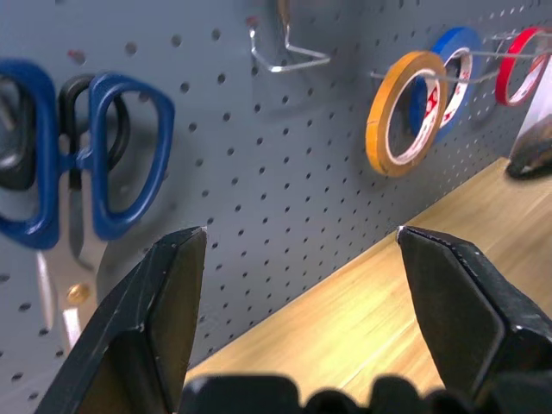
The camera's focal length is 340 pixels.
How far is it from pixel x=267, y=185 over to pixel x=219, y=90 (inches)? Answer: 3.7 inches
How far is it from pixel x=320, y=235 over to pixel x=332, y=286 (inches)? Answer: 2.3 inches
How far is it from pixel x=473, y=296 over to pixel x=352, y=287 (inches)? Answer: 12.7 inches
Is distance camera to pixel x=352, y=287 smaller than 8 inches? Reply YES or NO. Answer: NO
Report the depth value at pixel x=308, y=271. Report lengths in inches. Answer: 15.4 inches
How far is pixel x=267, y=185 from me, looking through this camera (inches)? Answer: 11.6 inches
